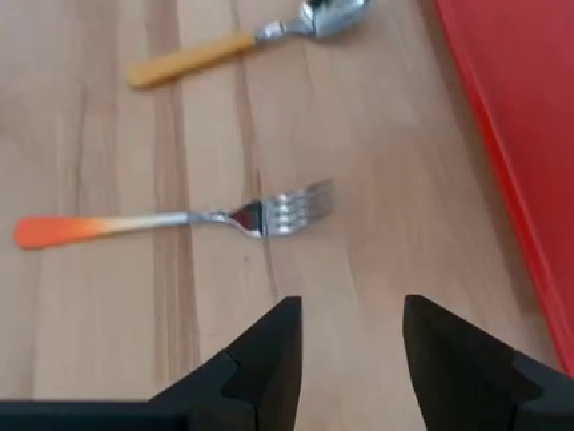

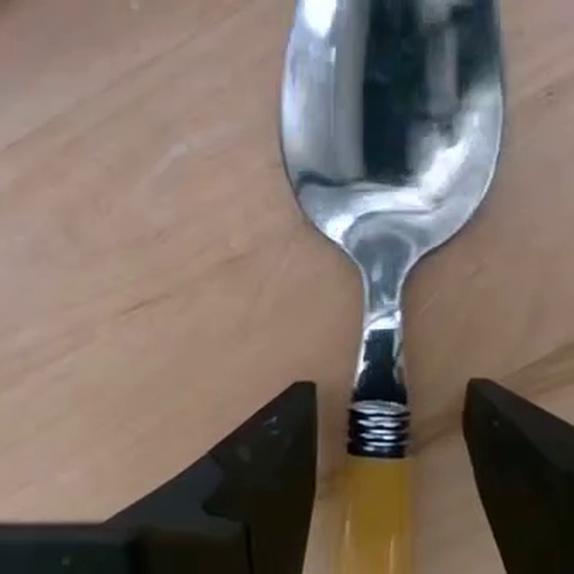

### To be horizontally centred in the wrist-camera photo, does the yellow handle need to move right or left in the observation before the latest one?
right

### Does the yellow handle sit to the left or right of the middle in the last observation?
right

